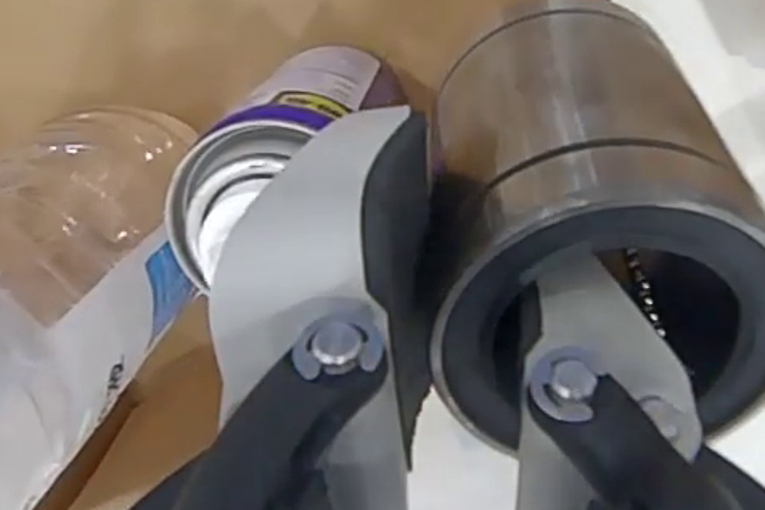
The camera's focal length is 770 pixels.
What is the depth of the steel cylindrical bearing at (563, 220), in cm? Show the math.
Physical size ≈ 5.2 cm
Edges: (429, 230), (764, 206)
Apparent size = √((764 − 429)² + (230 − 206)²) = 336 px
Distance = focal length × physical size / apparent size = 770 × 5.2 / 336 = 11.9 cm
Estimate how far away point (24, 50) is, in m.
0.230
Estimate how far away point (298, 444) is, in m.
0.084
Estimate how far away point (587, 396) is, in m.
0.092
